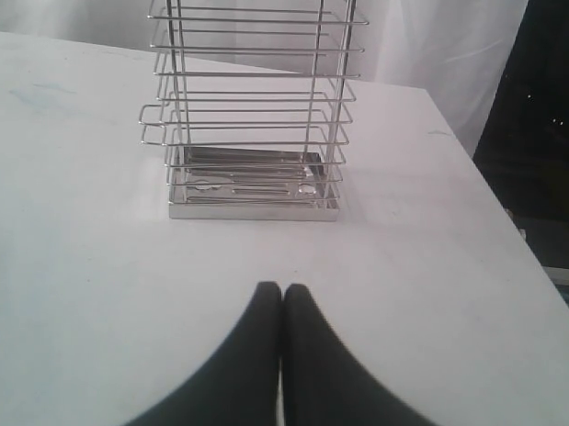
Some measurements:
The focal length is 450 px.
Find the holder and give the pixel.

x=251, y=113

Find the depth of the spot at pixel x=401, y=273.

about 38.0 cm

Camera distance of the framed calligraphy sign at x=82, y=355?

not visible

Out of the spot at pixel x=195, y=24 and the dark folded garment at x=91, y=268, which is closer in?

not in the image

